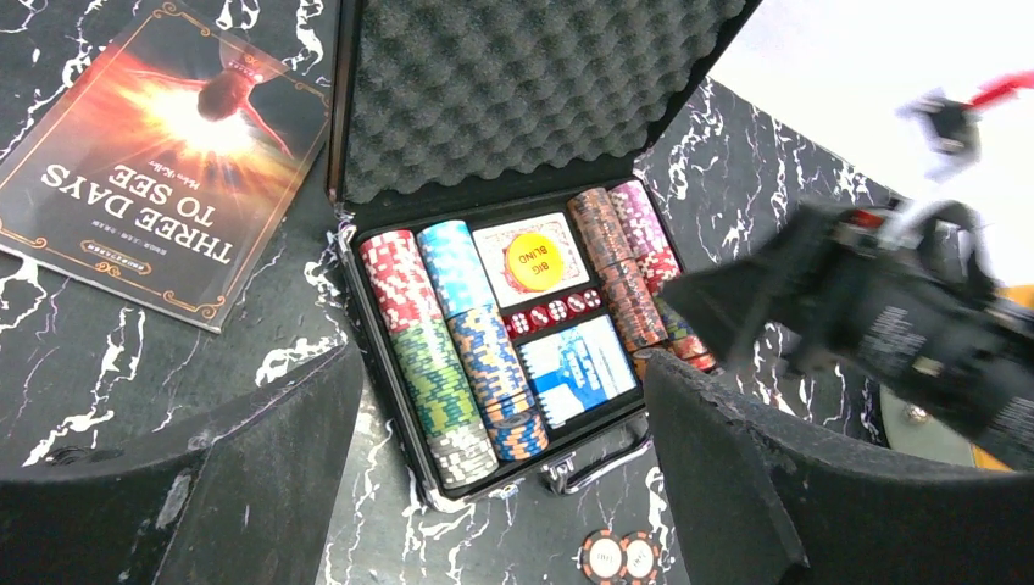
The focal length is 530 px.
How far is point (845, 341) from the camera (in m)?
0.259
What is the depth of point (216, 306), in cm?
34.1
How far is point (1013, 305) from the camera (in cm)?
23.0
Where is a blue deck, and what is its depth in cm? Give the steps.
Position in the image: (577, 371)
Edge pixels: (562, 330), (595, 408)
Size in pixels = sqrt((595 - 562)^2 + (408 - 330)^2) = 85 px
Actual size: about 6.6 cm
Depth = focal length * actual size / size in pixels = 530 * 6.6 / 85 = 41.2 cm
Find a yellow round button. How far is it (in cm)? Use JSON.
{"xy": [527, 261], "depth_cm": 42.0}
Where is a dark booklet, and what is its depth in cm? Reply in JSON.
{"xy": [159, 159], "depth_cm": 34.8}
